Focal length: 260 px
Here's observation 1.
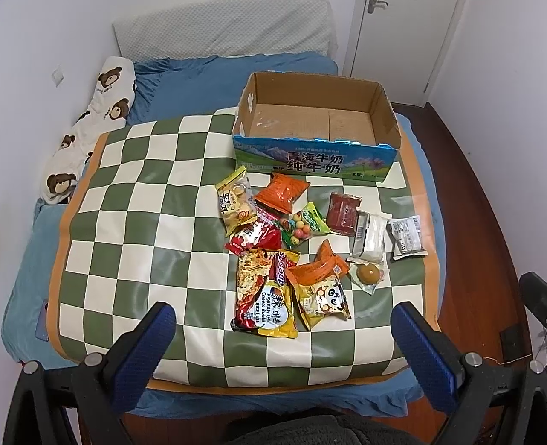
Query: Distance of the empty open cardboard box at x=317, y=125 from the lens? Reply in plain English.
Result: Looks like 24.0 in.
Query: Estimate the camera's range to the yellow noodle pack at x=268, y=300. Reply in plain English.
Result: Somewhere near 16.7 in.
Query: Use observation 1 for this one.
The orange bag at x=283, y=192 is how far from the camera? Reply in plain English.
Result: It's about 20.3 in away.
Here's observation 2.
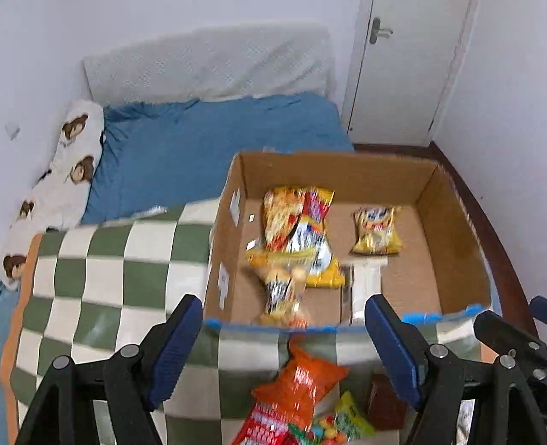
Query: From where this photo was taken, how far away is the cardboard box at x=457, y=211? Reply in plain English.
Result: 12.1 in from the camera.
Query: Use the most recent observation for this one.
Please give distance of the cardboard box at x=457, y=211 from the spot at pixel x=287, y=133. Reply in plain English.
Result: roughly 36.9 in
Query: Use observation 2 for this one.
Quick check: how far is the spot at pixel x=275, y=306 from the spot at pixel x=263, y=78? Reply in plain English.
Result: Somewhere around 54.9 in.
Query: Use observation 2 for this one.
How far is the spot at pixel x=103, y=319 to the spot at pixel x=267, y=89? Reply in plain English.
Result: I get 56.1 in.
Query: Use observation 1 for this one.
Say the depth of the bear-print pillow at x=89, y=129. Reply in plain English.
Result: About 38.7 in from the camera.
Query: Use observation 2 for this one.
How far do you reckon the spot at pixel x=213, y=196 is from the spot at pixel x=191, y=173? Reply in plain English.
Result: About 6.4 in.
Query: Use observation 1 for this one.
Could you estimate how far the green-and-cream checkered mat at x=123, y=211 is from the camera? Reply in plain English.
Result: Roughly 19.1 in from the viewpoint.
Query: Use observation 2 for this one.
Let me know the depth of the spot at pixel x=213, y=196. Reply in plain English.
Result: About 36.3 in from the camera.
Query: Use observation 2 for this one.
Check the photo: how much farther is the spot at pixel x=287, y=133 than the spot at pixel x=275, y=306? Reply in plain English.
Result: The spot at pixel x=287, y=133 is farther by 34.0 in.
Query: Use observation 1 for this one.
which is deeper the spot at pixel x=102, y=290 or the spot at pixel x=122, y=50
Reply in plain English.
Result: The spot at pixel x=122, y=50 is the farther one.
